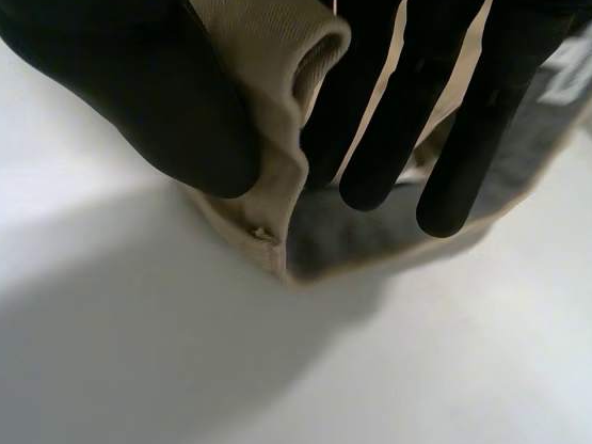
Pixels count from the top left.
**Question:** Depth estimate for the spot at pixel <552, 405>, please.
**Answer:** about 185 mm

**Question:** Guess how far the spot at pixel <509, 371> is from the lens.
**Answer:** about 187 mm

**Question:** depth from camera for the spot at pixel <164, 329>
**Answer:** about 147 mm

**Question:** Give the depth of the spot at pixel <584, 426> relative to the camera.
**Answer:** about 185 mm

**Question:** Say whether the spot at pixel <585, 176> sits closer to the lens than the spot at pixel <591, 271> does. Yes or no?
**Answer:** no

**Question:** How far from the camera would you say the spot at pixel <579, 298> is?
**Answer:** about 245 mm

